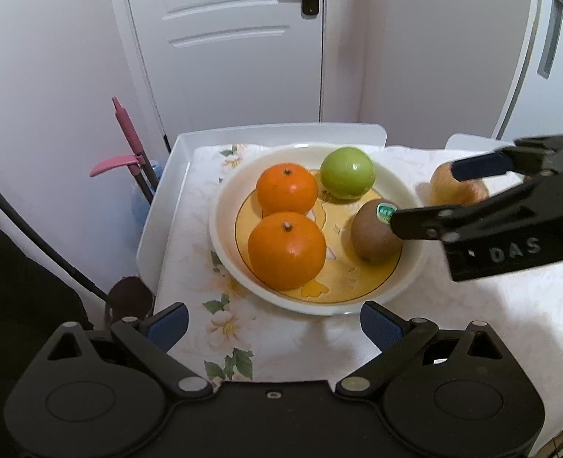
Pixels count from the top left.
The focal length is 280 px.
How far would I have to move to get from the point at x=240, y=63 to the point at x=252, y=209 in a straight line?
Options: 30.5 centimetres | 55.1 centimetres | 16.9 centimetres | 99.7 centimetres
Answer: 99.7 centimetres
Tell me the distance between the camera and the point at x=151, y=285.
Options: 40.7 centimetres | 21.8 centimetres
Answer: 21.8 centimetres
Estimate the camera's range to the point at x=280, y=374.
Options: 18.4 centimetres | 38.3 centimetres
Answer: 18.4 centimetres
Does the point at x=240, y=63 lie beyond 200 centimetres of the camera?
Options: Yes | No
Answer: No
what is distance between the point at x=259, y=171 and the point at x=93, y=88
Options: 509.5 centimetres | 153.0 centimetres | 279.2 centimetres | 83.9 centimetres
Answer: 83.9 centimetres
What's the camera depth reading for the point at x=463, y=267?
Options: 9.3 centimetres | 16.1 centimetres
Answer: 9.3 centimetres
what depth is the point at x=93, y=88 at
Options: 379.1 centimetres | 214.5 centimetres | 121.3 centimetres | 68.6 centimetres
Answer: 68.6 centimetres
